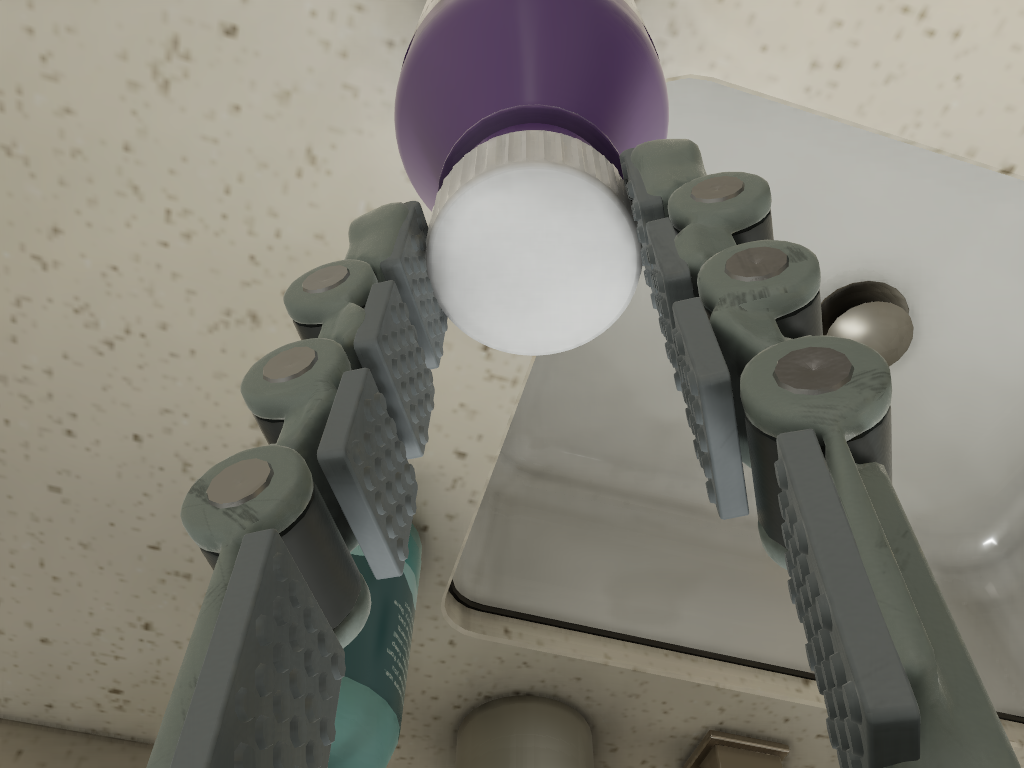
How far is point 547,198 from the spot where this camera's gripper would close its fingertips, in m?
0.014

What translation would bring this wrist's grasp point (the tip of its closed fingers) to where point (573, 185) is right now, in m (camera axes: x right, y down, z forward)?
(0.007, -0.015, -0.003)

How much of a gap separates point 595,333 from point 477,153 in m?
0.038

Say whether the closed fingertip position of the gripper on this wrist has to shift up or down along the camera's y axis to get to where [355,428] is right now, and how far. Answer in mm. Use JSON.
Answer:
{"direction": "down", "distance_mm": 23}

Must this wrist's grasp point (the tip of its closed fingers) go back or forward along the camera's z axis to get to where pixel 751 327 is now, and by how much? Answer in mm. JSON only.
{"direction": "back", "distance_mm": 45}

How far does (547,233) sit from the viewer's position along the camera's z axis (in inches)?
5.94

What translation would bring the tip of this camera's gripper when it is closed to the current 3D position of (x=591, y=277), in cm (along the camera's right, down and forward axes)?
(1.0, -0.1, 0.7)

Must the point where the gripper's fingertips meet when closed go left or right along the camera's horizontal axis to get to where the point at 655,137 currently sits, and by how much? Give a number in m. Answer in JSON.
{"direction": "right", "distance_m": 0.029}

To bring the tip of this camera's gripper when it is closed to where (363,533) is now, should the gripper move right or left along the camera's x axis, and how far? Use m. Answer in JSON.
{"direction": "left", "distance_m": 0.022}

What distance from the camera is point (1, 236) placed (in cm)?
37.1

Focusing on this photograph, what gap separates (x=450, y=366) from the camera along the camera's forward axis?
40.6 cm

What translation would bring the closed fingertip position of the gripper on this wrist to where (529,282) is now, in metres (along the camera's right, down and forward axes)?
(0.000, 0.000, 0.008)

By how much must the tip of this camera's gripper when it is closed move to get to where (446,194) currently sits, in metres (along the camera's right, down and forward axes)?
(-0.015, -0.015, 0.006)

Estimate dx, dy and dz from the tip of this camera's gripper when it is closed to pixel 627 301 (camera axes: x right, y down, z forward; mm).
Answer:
(17, 3, 10)

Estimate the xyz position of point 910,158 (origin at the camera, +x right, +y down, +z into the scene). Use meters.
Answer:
(0.225, -0.127, 0.501)

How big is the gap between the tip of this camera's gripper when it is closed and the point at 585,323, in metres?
0.017

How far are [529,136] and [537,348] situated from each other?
0.124 feet

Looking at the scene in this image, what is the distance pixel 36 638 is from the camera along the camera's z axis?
51.9cm

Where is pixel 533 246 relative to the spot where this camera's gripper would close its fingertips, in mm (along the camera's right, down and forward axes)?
(0, -6, 4)

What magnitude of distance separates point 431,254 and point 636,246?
3.5cm
